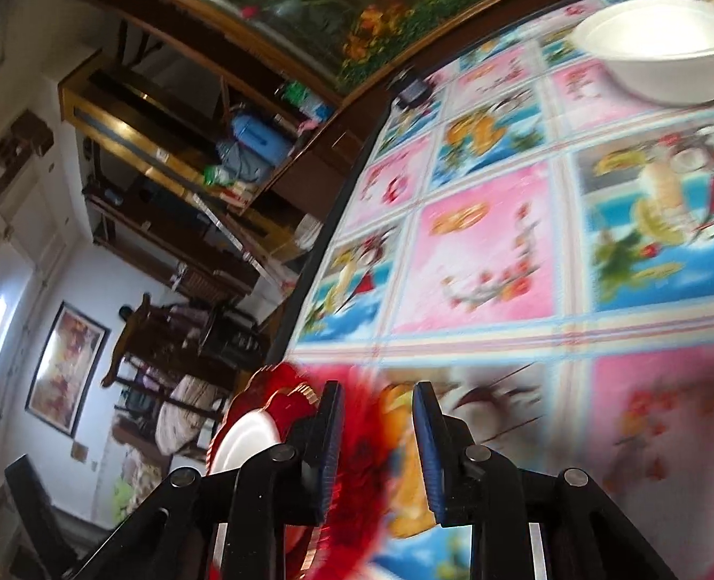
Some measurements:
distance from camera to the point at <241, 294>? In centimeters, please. 368.7 cm.
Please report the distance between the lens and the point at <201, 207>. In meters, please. 2.157 m.
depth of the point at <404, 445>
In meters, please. 0.175 m.
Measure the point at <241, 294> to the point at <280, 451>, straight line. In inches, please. 151.3 in.
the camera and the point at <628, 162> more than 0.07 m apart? Yes.
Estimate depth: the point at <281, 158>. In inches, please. 63.2 in.
